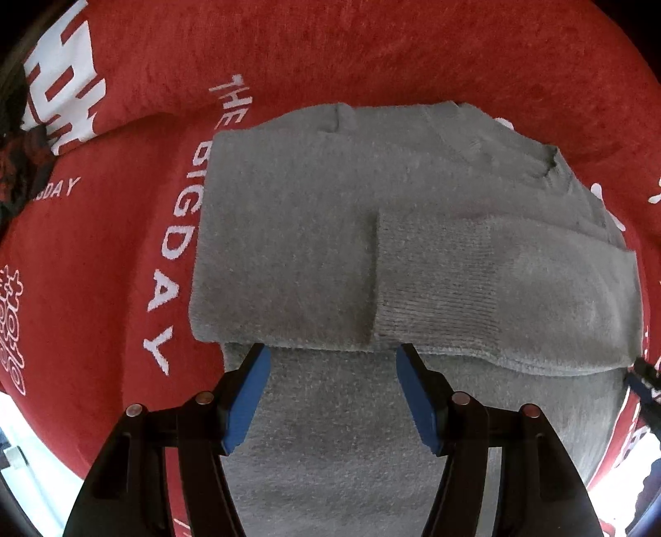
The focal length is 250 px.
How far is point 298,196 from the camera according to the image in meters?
0.14

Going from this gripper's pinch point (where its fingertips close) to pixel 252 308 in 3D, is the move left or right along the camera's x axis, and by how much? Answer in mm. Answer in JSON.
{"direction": "left", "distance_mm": 40}

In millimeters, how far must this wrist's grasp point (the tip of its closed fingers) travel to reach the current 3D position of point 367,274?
43

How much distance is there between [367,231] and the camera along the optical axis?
0.14 m

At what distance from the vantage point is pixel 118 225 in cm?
16.4

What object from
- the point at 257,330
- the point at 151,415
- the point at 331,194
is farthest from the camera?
the point at 331,194

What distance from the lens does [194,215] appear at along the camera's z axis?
0.16 meters

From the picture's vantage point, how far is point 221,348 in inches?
5.05

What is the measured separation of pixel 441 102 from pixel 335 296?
0.611 feet

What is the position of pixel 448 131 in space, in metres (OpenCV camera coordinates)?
(0.092, -0.118, 0.159)

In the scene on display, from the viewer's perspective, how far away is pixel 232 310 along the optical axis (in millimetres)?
123

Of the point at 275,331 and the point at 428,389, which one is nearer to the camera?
the point at 428,389

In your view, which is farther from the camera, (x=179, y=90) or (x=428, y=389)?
(x=179, y=90)

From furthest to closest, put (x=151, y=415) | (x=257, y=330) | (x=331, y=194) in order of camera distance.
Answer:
(x=331, y=194) > (x=257, y=330) > (x=151, y=415)

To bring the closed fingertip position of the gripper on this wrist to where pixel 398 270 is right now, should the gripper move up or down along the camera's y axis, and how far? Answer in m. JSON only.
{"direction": "up", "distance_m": 0.040}

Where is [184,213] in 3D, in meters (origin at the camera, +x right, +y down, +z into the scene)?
(-0.111, -0.050, 0.163)

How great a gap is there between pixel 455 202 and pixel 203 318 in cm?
16.7

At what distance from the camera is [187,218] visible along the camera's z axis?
0.16 meters

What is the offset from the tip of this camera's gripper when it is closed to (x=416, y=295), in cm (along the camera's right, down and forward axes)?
(4.6, -2.7, 0.2)

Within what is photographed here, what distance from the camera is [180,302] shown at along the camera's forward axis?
0.477 ft

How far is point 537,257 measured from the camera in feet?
0.45

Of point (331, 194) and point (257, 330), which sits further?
point (331, 194)

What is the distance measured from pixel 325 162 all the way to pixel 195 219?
0.327 feet

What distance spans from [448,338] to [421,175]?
105 mm

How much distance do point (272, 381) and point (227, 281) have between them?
5.9 centimetres

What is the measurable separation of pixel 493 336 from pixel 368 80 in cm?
20.5

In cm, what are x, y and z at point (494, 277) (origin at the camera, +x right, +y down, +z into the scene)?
(10.0, -0.2, 13.2)
